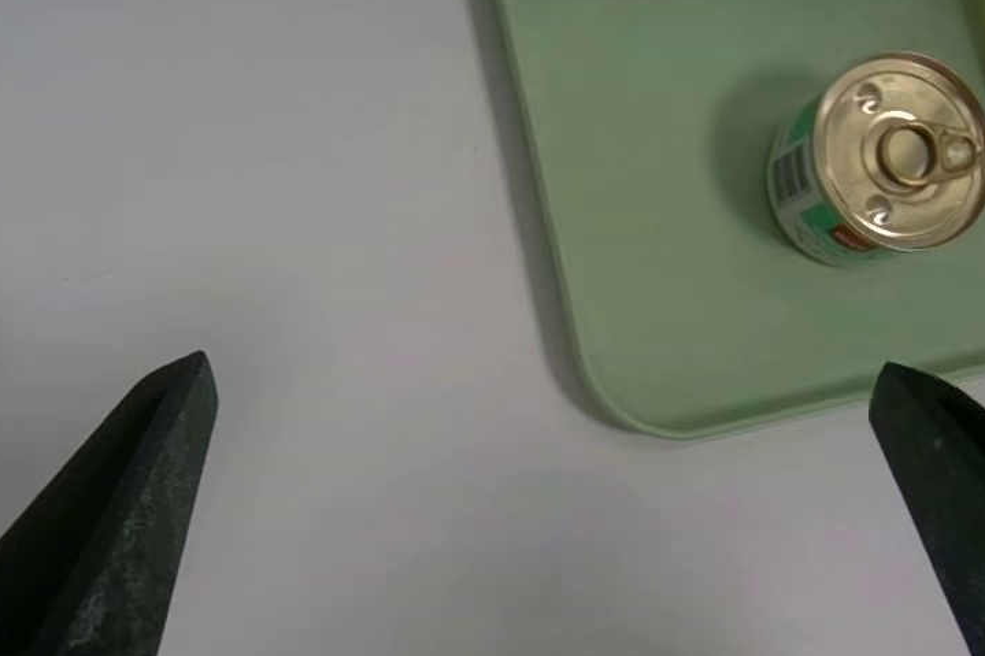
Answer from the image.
### Measure the width of the tin can at (885, 158) from the image.
a) 2.3cm
b) 7.3cm
c) 13.0cm
d) 4.1cm
b) 7.3cm

